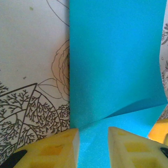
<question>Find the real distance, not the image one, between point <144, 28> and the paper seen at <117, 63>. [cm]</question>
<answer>4.0 cm</answer>
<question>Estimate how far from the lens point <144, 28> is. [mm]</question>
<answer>109 mm</answer>
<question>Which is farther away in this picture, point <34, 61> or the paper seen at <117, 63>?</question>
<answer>the paper seen at <117, 63></answer>
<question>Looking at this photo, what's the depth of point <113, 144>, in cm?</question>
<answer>7.3 cm</answer>
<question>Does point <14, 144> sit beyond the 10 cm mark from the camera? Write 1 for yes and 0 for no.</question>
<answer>0</answer>
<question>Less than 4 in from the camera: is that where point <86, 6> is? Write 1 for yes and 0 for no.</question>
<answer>1</answer>
